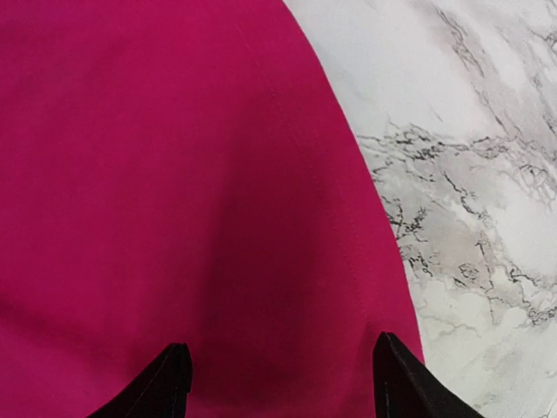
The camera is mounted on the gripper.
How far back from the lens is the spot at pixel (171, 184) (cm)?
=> about 10.1 cm
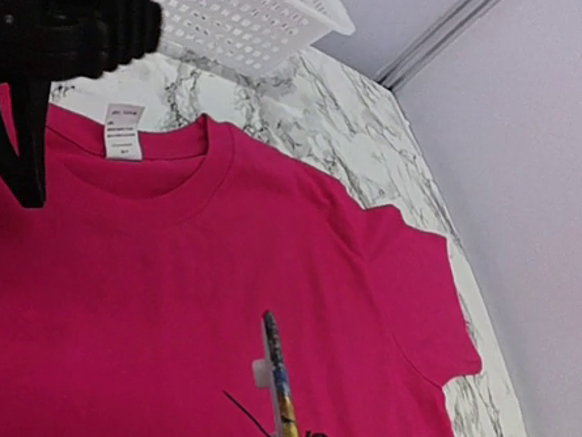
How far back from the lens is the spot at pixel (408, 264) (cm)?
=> about 42.9 cm
